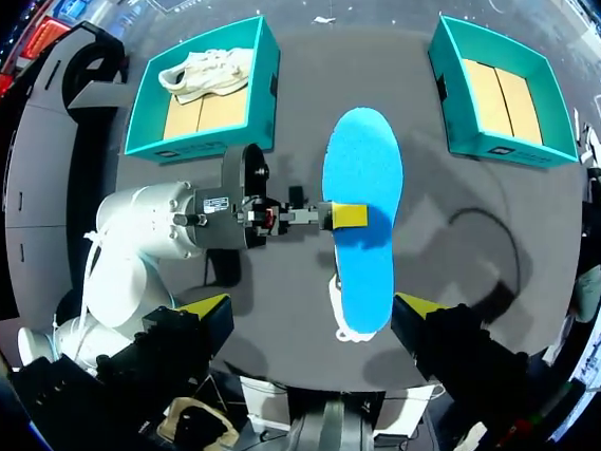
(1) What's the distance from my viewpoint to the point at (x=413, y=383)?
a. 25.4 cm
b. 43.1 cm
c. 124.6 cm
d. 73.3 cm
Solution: b. 43.1 cm
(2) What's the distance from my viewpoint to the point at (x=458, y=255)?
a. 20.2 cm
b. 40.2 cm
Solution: b. 40.2 cm
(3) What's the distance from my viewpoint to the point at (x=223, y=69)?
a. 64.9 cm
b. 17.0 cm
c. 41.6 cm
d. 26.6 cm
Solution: c. 41.6 cm
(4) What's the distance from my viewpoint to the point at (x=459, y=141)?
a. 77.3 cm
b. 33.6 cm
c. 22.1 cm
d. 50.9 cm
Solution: b. 33.6 cm
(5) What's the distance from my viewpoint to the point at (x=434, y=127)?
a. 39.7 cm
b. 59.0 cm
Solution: a. 39.7 cm
